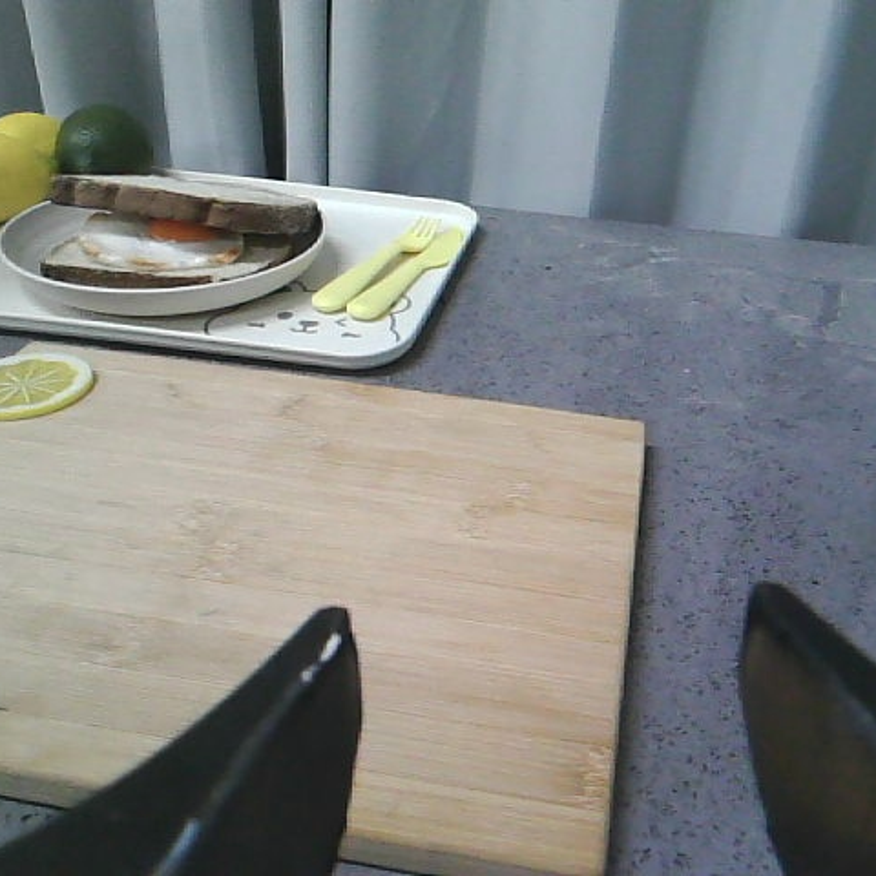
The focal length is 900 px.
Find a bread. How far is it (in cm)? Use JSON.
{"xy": [219, 205], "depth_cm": 55.3}
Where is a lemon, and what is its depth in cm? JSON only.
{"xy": [28, 384], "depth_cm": 43.5}
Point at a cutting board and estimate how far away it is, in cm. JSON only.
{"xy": [157, 528], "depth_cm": 35.8}
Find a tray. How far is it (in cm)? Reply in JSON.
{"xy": [276, 327], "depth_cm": 53.5}
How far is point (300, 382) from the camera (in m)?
0.457
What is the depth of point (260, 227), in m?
0.563
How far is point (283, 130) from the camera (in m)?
0.772
